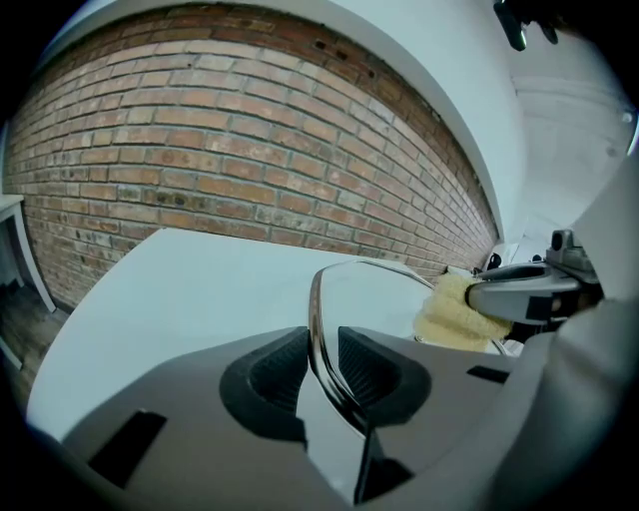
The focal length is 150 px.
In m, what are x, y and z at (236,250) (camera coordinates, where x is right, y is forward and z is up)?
(-0.176, 0.289, 0.008)

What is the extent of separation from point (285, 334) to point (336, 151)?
0.496 meters

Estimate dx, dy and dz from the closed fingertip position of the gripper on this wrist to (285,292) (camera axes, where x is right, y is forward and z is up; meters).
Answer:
(-0.066, 0.125, -0.010)

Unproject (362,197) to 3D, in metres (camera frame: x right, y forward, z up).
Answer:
(0.152, 0.516, 0.206)

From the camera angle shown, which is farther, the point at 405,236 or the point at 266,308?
the point at 405,236

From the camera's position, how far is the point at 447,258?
1.000 meters

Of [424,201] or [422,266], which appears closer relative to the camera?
[424,201]

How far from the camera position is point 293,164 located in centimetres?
39.2

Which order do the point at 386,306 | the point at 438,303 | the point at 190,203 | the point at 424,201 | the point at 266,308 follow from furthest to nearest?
the point at 424,201 > the point at 190,203 > the point at 386,306 > the point at 266,308 > the point at 438,303

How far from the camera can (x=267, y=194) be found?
40.7cm

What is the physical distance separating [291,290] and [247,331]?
0.337 feet

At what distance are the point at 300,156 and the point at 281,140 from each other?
0.228 ft

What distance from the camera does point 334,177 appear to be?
45.0 cm

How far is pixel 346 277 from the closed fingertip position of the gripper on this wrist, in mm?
230

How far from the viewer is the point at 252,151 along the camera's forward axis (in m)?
0.339

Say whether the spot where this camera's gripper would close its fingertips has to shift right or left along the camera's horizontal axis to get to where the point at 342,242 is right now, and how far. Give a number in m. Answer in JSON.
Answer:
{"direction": "right", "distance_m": 0.077}

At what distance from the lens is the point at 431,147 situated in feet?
1.654

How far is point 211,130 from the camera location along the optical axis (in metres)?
0.273

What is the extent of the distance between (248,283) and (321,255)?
23.2 centimetres

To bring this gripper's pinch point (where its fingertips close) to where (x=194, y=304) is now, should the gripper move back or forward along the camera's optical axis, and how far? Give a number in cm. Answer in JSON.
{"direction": "forward", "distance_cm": 3.8}

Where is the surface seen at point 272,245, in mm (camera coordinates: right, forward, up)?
(-123, 369, 22)

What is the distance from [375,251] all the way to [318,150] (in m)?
0.474

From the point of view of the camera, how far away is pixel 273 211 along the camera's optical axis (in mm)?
436

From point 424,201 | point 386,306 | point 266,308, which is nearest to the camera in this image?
point 266,308

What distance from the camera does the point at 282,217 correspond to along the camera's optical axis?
454mm

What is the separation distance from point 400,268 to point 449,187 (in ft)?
2.032
